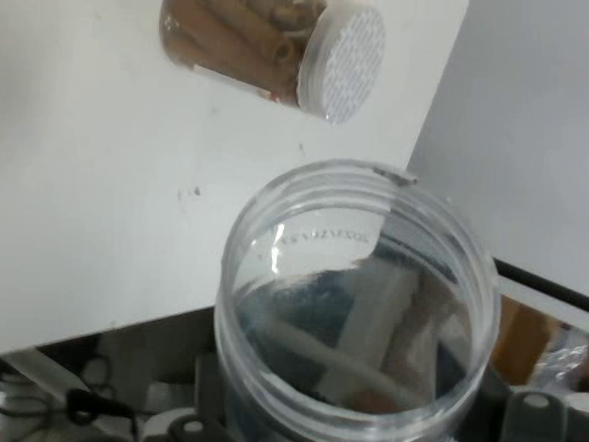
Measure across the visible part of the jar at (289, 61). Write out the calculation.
Physical size ≈ 12.5 cm
Edges: (176, 61), (381, 61)
Size in the image = 381 - 176 = 205 px
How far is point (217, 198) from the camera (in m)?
0.586
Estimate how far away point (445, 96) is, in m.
1.143
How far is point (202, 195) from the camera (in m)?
0.566
